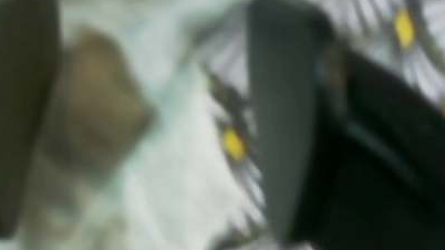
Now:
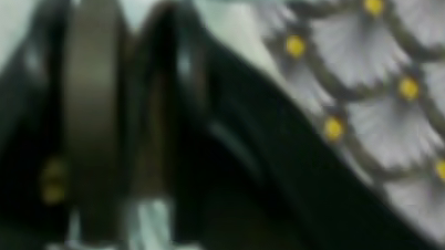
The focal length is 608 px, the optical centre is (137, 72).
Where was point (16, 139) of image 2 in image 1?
on the gripper
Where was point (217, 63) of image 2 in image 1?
on the gripper
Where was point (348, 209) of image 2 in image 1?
on the gripper
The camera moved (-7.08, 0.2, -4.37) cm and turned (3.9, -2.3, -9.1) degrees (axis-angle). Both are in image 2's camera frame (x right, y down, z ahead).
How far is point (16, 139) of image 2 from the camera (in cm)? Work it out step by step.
Same point in image 1: it moves with the camera, so can't triangulate
Depth ≈ 8.1 cm
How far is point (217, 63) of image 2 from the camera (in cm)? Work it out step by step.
Same point in image 1: it moves with the camera, so can't triangulate
Depth ≈ 9.5 cm
